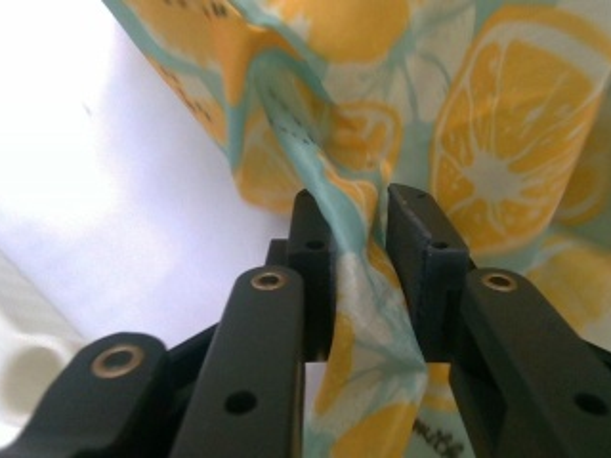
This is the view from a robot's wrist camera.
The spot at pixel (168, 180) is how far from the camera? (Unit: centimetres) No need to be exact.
The camera is 14 centimetres from the spot at pixel (168, 180).
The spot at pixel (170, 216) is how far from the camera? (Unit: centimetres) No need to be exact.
The camera is 14 centimetres from the spot at pixel (170, 216).
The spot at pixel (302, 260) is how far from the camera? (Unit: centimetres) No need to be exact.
The camera is 8 centimetres from the spot at pixel (302, 260).
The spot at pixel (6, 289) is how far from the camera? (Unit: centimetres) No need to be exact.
The camera is 13 centimetres from the spot at pixel (6, 289).
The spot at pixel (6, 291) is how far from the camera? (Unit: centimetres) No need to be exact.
The camera is 13 centimetres from the spot at pixel (6, 291).
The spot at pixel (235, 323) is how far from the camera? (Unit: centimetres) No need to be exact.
The camera is 7 centimetres from the spot at pixel (235, 323).
